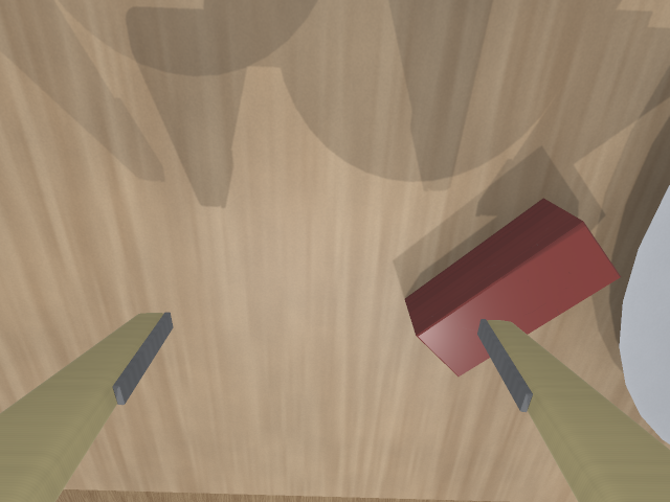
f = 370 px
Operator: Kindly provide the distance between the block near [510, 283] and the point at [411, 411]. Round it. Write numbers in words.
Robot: nine centimetres
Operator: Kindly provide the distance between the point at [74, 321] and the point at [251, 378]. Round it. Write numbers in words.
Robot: eight centimetres
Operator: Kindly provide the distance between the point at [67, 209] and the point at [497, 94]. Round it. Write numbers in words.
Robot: fifteen centimetres
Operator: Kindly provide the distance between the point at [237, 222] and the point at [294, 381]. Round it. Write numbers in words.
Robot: eight centimetres
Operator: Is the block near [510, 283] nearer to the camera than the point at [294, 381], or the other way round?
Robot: the block near [510, 283]
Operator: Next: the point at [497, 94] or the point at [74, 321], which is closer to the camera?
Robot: the point at [497, 94]
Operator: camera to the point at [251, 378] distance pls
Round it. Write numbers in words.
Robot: seventeen centimetres
